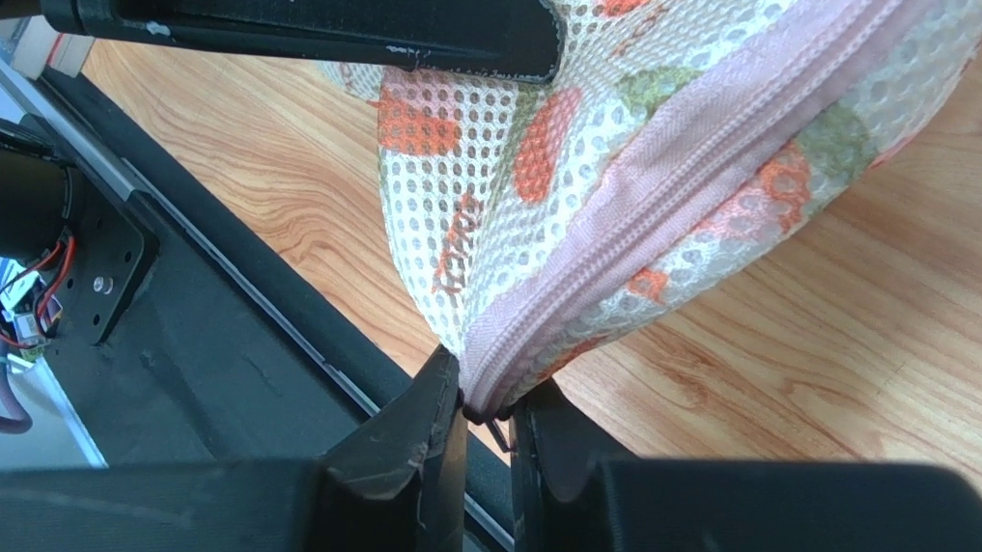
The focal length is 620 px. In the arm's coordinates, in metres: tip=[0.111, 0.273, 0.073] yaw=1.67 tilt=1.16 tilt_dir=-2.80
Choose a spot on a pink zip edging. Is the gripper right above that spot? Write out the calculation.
Pink zip edging: pixel (695, 123)
Going straight down, the gripper lands at: (590, 382)
Error right in the picture ~ 0.060 m
Error up in the picture ~ 0.027 m
Picture right, in the arm's axes = (cos(yaw), sin(yaw)) = (cos(1.67), sin(1.67)) = (-0.099, 0.995)
Picture up, in the arm's axes = (-sin(yaw), cos(yaw)) = (-0.995, -0.099)
Move = error right * picture right + error up * picture up = 0.060 * (-0.099, 0.995) + 0.027 * (-0.995, -0.099) = (-0.033, 0.057) m
Target = tip + move = (0.111, 0.273) + (-0.033, 0.057) = (0.078, 0.330) m
Distance to move = sqrt((-0.033)**2 + 0.057**2) = 0.066 m
Lined up (within 0.02 m)? 0.066 >= 0.02, so no
